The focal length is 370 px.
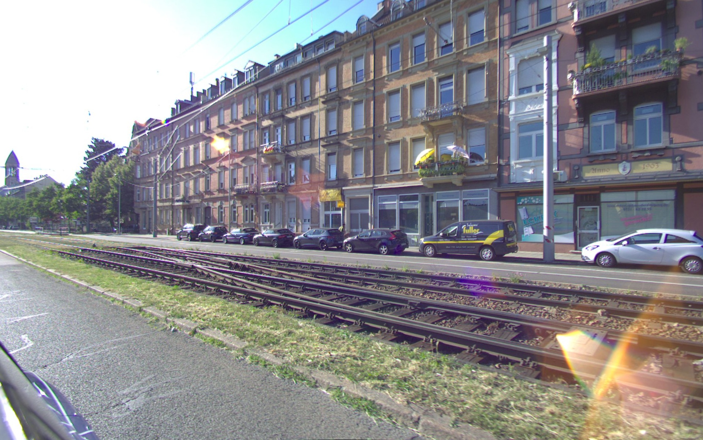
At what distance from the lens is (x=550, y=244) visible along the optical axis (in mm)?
19267

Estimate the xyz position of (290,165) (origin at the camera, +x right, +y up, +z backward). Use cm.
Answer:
(-528, 485, -3455)

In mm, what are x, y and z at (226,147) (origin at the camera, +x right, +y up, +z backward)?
(-11219, 6510, -34307)

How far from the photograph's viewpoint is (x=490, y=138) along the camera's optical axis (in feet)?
70.6

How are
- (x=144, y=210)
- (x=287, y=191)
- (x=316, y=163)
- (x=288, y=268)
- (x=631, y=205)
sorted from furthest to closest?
(x=144, y=210) → (x=287, y=191) → (x=316, y=163) → (x=631, y=205) → (x=288, y=268)

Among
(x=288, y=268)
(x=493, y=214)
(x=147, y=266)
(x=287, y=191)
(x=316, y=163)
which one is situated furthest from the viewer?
(x=287, y=191)

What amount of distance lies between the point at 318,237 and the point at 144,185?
45095 mm

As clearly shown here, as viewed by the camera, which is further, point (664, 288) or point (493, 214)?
point (493, 214)

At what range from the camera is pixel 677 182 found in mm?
15953

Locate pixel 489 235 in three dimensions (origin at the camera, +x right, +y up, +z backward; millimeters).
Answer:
(6618, -734, -16839)

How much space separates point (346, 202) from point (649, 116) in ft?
61.6

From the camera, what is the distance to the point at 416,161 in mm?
23176

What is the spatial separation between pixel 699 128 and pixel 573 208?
564 cm

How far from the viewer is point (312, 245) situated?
24784mm

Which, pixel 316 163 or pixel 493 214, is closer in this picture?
pixel 493 214

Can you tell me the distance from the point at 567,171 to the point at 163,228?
5069cm

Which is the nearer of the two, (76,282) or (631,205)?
(76,282)

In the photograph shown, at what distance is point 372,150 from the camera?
27242mm

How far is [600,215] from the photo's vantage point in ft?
59.3

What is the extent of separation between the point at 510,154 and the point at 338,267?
1386 centimetres

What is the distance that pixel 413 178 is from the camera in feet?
81.8

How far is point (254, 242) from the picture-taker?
29438 millimetres

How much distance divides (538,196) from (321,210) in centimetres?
1675
